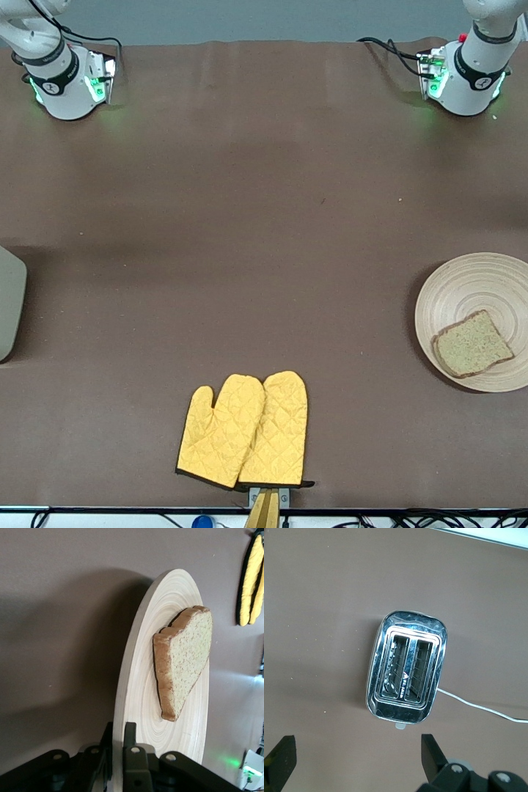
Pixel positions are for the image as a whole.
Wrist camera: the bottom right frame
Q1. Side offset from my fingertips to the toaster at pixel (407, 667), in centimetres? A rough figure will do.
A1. 9 centimetres right

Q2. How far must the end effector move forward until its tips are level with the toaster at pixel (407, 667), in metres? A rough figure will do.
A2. 0.30 metres

